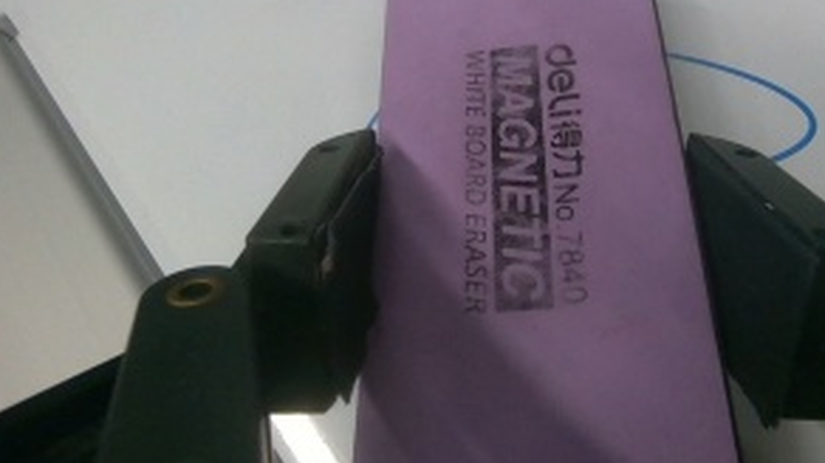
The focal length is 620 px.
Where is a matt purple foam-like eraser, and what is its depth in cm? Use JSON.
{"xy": [541, 379], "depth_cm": 7.5}
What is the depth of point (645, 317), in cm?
7.6
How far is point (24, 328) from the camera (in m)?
0.141
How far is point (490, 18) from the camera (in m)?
0.097
